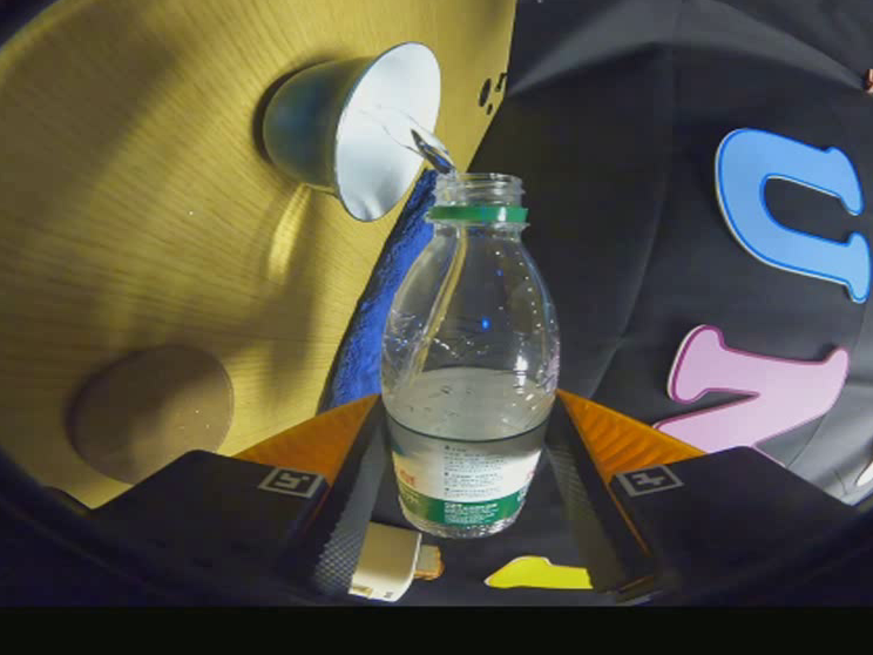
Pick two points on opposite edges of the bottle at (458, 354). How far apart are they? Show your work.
True size ≈ 5.7 cm
Edge pixels: (382, 350), (559, 360)
Size in pixels = √((559 − 382)² + (360 − 350)²) = 177 px
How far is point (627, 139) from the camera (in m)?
0.591
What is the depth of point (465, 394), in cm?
11.0
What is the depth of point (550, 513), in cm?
43.1
